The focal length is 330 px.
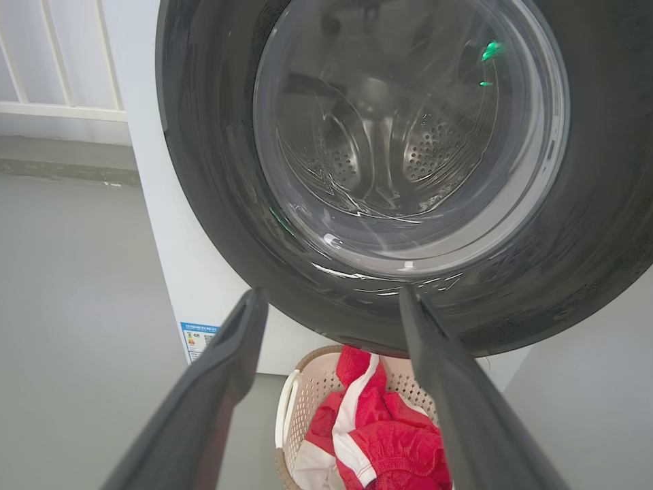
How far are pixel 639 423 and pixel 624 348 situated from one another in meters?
0.261

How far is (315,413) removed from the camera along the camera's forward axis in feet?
1.762

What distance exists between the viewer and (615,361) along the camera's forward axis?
771 mm

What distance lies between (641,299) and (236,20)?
4.674 feet

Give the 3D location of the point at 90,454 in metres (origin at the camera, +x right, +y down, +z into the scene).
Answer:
(-0.351, 0.311, 0.477)

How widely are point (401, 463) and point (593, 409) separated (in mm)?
525

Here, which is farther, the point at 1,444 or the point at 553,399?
the point at 553,399

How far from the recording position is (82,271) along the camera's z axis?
795 mm

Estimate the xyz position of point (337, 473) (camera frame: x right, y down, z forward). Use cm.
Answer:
(1.6, 33.1, 45.7)

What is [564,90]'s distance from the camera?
1.060ft

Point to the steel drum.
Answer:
(380,143)

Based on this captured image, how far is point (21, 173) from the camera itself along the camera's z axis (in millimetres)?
1143

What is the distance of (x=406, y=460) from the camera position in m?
0.433

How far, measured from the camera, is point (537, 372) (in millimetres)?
715

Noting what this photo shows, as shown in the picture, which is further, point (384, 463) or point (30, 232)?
point (30, 232)

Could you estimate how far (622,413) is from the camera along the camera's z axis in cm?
64.3

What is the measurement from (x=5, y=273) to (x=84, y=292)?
0.199 metres

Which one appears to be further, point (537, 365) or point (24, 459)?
point (537, 365)
